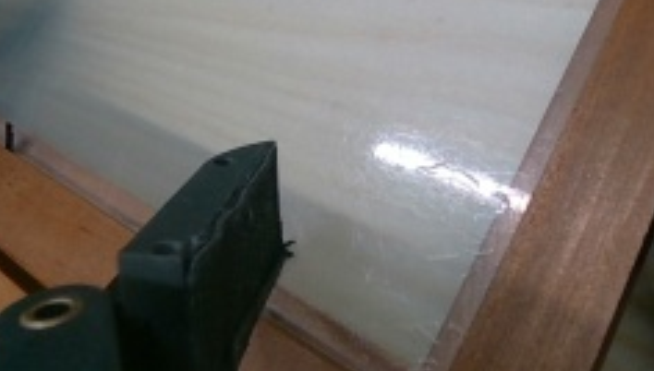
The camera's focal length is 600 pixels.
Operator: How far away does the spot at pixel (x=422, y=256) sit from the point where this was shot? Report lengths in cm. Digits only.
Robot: 14.0
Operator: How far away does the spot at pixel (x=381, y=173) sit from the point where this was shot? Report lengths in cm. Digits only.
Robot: 15.2
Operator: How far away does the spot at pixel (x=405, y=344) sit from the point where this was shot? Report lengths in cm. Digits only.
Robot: 13.7
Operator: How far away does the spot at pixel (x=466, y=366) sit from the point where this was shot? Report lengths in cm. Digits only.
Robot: 8.4
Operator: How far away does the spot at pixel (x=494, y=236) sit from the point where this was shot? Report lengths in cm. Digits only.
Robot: 13.1
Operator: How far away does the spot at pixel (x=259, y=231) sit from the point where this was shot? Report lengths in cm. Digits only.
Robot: 8.9
